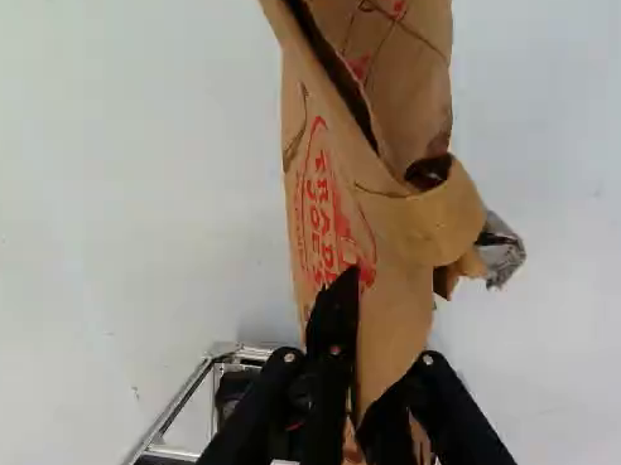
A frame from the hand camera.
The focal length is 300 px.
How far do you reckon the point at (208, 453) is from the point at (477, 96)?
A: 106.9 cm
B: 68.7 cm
B

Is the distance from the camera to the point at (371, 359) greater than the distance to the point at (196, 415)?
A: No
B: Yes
A

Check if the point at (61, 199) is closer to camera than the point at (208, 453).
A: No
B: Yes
A

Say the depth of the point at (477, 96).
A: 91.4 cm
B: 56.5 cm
B

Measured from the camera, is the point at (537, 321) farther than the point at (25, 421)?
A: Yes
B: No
B

